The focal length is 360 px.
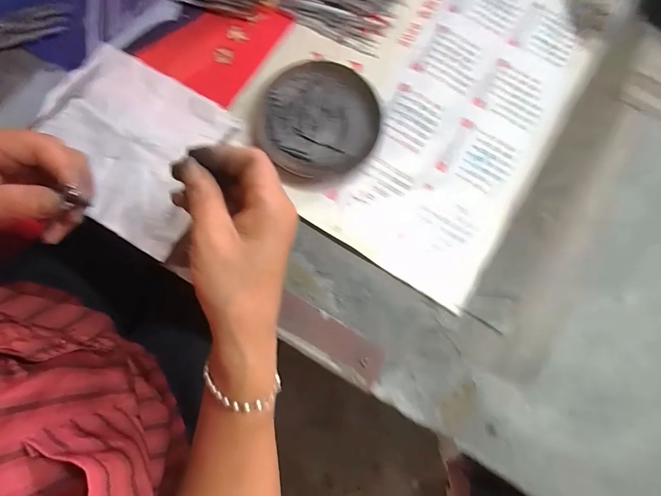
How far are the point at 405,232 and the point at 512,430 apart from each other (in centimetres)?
18.3

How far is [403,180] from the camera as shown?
0.345 meters

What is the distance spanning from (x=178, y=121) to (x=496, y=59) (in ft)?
1.055

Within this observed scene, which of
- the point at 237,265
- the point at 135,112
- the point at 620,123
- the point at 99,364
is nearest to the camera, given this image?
the point at 237,265

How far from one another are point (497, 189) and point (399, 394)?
8.17 inches

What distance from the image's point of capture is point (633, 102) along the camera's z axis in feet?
1.253

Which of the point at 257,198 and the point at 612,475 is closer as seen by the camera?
the point at 257,198

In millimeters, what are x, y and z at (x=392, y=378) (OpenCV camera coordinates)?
(50, 107, 304)

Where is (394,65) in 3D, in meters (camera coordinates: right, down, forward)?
(0.063, -0.182, 0.369)

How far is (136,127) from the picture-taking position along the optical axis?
0.318m

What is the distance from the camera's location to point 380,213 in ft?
1.108

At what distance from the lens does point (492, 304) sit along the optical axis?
0.326 m

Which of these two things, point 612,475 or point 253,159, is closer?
point 253,159

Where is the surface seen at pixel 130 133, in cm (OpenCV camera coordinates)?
(-18.0, -10.3, 31.6)

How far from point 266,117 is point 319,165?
0.220 ft

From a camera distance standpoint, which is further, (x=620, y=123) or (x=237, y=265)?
(x=620, y=123)

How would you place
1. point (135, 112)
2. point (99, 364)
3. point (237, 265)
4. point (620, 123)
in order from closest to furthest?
point (237, 265) → point (99, 364) → point (135, 112) → point (620, 123)

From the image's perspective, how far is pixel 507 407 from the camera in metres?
0.311

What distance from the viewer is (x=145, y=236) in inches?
11.80

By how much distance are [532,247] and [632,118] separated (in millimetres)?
175

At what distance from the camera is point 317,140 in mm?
339

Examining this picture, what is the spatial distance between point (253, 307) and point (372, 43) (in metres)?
0.309

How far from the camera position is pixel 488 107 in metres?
0.374
